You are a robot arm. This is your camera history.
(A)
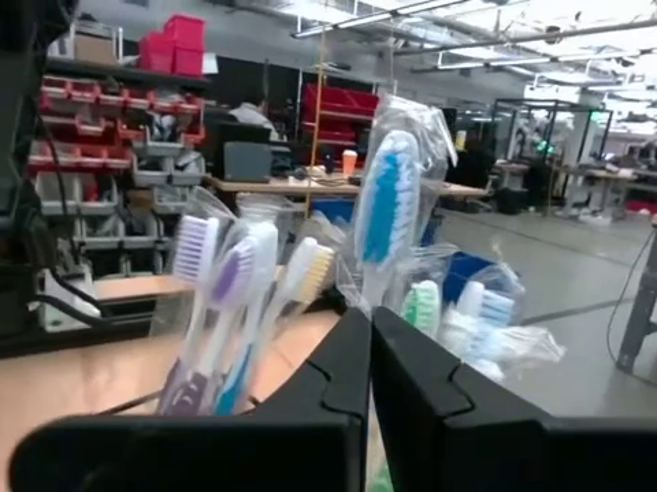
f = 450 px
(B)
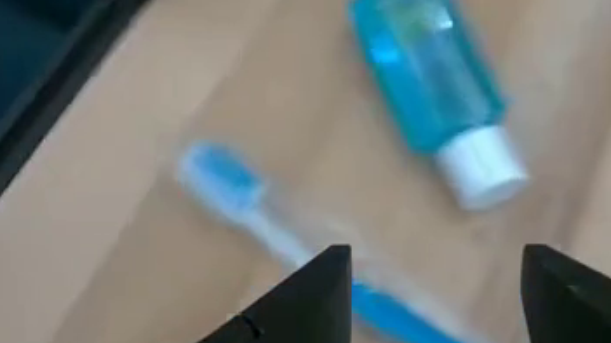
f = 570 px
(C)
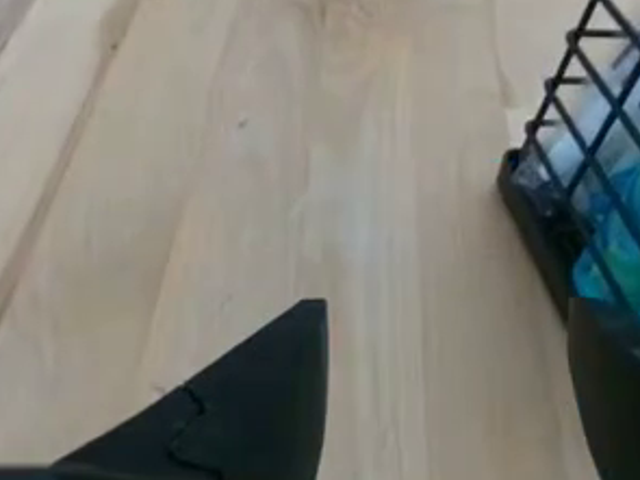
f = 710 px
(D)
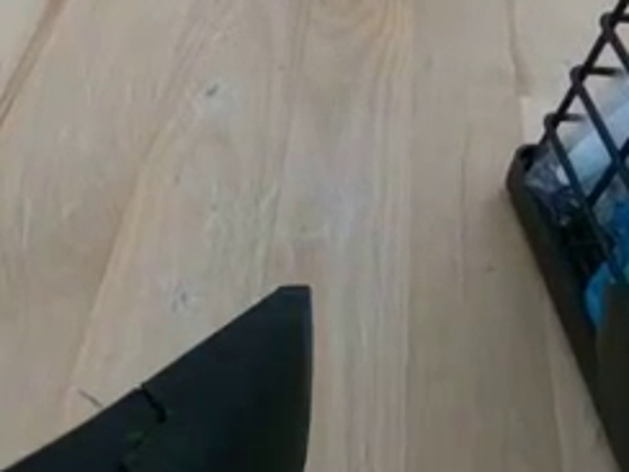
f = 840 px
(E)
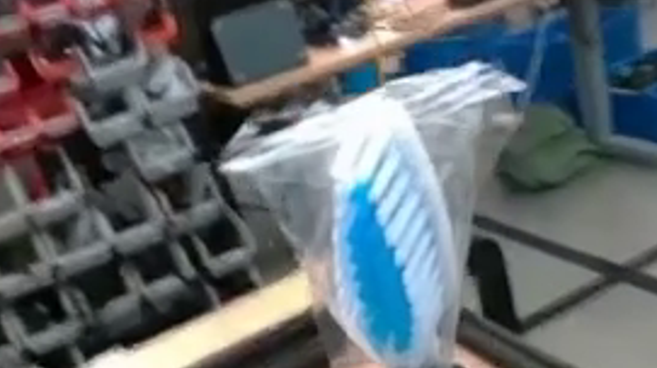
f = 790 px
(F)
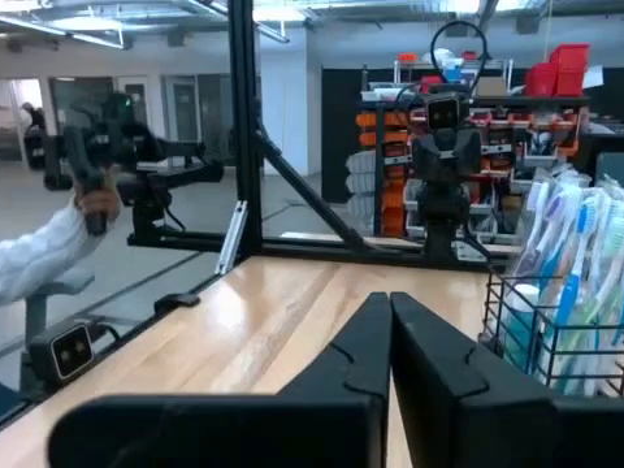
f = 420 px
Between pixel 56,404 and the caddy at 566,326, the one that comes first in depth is the caddy at 566,326.
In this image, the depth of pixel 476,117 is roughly 2.15m.
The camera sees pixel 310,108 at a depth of 5.07m.
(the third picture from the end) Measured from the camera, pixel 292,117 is 0.31m away.
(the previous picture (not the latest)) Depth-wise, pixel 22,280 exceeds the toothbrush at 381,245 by 1.91m.
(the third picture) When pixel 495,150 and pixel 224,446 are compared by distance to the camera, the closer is pixel 224,446.
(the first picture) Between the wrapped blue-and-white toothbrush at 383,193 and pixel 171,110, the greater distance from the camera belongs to pixel 171,110.
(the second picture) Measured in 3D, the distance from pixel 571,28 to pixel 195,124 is 0.15m.
